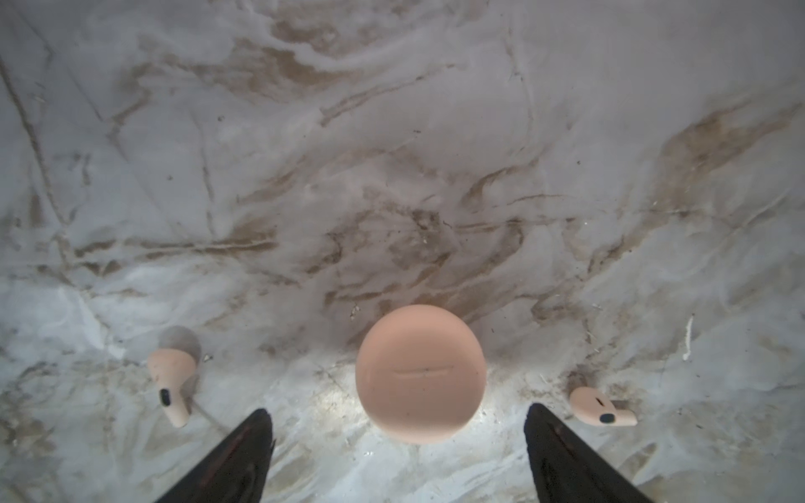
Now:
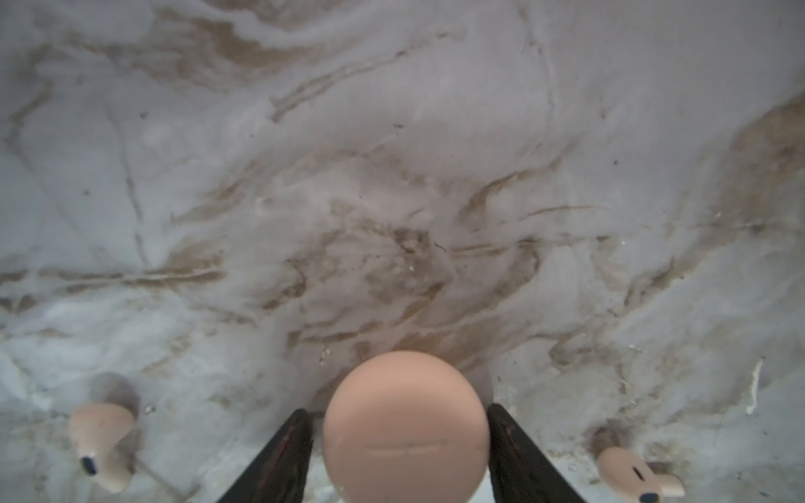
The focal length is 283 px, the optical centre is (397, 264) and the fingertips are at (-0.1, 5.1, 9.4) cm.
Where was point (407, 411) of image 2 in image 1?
[424, 344]
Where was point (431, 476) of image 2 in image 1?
[442, 395]
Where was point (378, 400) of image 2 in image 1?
[402, 336]
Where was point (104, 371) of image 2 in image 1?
[172, 325]
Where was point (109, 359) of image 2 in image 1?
[177, 315]
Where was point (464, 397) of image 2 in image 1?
[467, 337]
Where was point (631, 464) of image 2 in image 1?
[596, 396]
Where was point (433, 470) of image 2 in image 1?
[444, 390]
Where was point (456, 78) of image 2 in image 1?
[460, 97]
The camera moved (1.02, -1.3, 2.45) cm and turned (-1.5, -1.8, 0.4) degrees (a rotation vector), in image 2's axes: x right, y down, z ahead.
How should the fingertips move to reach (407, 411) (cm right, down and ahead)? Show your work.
Match in image 1: (424, 344)
Lens distortion: small
Without the rotation = (424, 344) rotated by (1.5, 1.8, -0.4) degrees = (433, 336)
Disparity in y = 336 - 411 = -75 px
Pixels from centre = 336 - 264 = 72 px
Depth = (focal length * move down - pixels from centre * move ahead) / disparity = (283 * (-1.3) - 72 * 2.45) / (-75) = (-367.9 - 176.4) / (-75) = -544.3 / (-75) = 7.3 cm
Right of the camera ≈ 0.3 cm
Down from the camera ≈ 3.5 cm
Offset = (right, down, depth) - fingertips = (0.3, 3.5, 7.3) - (-0.1, 5.1, 9.4) = (0.4, -1.6, -2.1) cm
Would closing now pinch that exact spot? no
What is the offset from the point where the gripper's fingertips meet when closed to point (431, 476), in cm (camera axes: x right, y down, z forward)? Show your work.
Match in image 1: (442, 395)
Lens distortion: small
Without the rotation = (442, 395) rotated by (1.5, 1.8, -0.4) degrees = (451, 386)
Disparity in y = 386 - 476 = -90 px
Pixels from centre = 386 - 264 = 122 px
Depth = (focal length * move down - pixels from centre * move ahead) / disparity = (283 * (-1.3) - 122 * 2.45) / (-90) = (-367.9 - 298.9) / (-90) = -666.8 / (-90) = 7.4 cm
Right of the camera ≈ 0.9 cm
Down from the camera ≈ 5.2 cm
Offset = (right, down, depth) - fingertips = (0.9, 5.2, 7.4) - (-0.1, 5.1, 9.4) = (1.0, 0.1, -2.0) cm
Would closing now pinch that exact spot? yes
